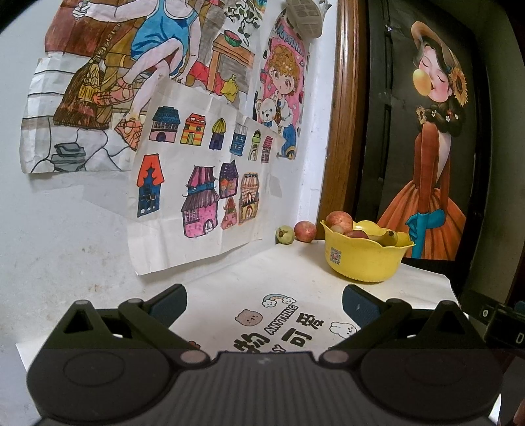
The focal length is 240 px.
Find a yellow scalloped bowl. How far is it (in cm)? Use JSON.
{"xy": [361, 259], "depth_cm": 42.8}
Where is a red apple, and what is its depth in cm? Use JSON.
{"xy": [305, 229], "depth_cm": 69.9}
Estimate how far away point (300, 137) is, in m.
0.672
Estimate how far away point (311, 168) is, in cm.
74.8
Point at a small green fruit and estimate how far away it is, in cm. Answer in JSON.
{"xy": [285, 235], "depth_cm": 65.2}
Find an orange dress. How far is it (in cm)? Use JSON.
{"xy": [420, 196], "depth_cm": 91.0}
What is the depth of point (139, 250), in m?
0.283
